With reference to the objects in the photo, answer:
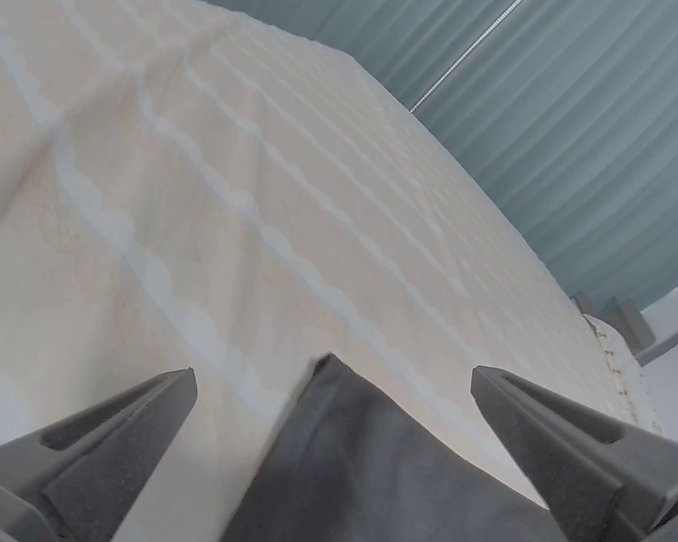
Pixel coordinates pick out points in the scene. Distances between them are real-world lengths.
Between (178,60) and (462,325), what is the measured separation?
0.36 metres

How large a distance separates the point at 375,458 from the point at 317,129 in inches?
12.04

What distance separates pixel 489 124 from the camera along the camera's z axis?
110.5 centimetres

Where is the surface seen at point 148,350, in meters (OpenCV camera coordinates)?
(-0.070, 0.031, 0.101)

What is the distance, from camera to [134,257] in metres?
0.11

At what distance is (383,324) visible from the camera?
0.20 metres

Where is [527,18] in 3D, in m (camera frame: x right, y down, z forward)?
(0.773, -0.970, 0.817)

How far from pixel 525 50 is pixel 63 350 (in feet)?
4.85

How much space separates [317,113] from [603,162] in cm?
139.3

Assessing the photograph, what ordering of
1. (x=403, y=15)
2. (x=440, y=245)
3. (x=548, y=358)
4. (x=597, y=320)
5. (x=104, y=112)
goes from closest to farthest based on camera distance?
(x=104, y=112), (x=440, y=245), (x=548, y=358), (x=403, y=15), (x=597, y=320)

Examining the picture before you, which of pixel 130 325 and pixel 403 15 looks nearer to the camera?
pixel 130 325

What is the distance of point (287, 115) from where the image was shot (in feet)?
0.93

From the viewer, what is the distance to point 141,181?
132 millimetres

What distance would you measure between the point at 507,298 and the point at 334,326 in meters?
0.37

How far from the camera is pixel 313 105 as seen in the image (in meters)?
0.35

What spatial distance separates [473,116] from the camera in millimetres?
1109

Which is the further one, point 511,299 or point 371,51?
point 371,51

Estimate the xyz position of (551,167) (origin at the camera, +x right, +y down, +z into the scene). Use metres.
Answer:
(0.939, -0.424, 1.104)

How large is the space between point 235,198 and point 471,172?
1312mm

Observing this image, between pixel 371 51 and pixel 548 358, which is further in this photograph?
pixel 371 51

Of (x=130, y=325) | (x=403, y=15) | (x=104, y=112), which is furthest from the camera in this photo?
(x=403, y=15)

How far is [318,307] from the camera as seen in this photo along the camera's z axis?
172mm

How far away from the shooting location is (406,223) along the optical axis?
0.32m
